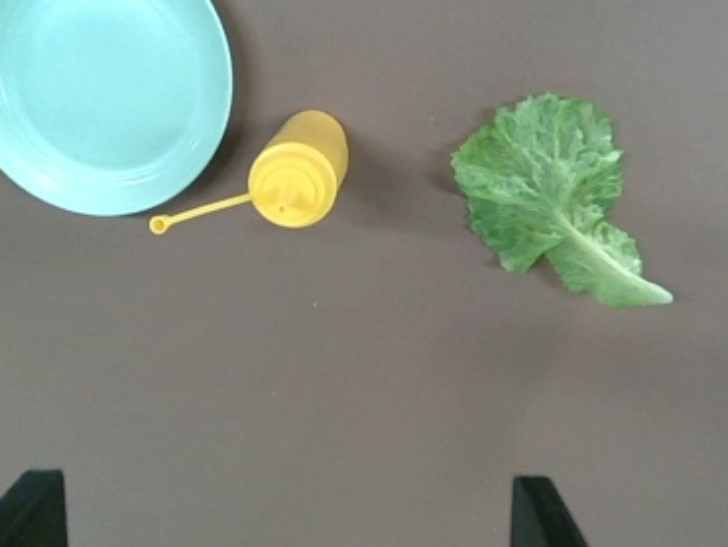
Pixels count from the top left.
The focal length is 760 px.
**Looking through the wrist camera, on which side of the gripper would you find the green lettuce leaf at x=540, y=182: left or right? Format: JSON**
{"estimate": "right"}

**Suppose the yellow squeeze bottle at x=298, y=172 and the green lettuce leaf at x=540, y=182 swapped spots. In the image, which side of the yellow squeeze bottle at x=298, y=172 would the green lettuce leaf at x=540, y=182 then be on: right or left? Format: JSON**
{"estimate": "left"}

